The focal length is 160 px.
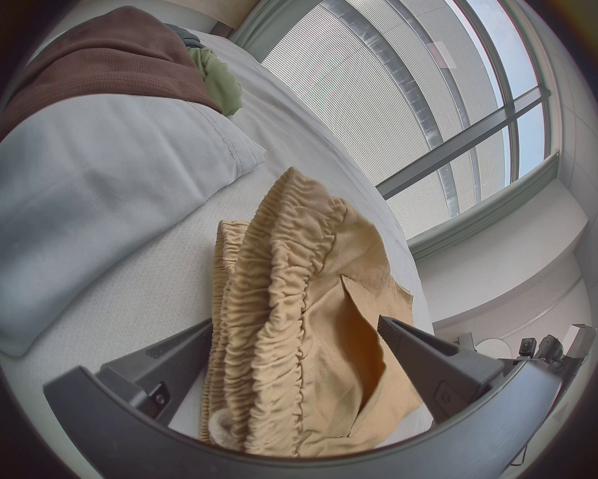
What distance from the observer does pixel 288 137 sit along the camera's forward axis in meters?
0.272

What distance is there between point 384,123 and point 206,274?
4.499 ft

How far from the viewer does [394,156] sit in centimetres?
110.9

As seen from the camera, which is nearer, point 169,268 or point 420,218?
point 169,268

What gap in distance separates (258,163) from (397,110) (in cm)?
130.0

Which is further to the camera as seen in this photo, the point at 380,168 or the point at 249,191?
the point at 380,168

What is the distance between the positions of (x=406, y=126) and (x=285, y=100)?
1045mm

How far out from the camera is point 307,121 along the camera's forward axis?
0.467 m

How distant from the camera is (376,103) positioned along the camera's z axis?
2.709 ft

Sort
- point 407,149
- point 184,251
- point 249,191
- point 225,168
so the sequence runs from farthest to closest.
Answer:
1. point 407,149
2. point 249,191
3. point 225,168
4. point 184,251

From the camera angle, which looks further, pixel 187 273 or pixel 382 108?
pixel 382 108

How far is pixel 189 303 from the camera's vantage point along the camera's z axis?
7.6 cm

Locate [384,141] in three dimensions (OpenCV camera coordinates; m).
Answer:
(0.654, -0.754, 1.026)

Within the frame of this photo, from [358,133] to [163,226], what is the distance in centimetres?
130.9

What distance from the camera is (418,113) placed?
0.815 m

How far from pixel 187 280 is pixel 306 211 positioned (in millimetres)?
77

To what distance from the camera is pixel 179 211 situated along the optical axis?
3.32 inches

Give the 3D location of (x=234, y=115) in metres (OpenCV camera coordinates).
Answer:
(-0.089, -0.171, 0.180)

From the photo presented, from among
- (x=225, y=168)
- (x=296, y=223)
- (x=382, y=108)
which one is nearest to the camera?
(x=296, y=223)

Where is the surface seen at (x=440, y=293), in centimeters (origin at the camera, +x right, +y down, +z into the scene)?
(157.4, 59.6, 138.7)

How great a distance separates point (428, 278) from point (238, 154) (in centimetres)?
219.3

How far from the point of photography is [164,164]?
0.071 m

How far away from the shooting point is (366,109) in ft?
2.841
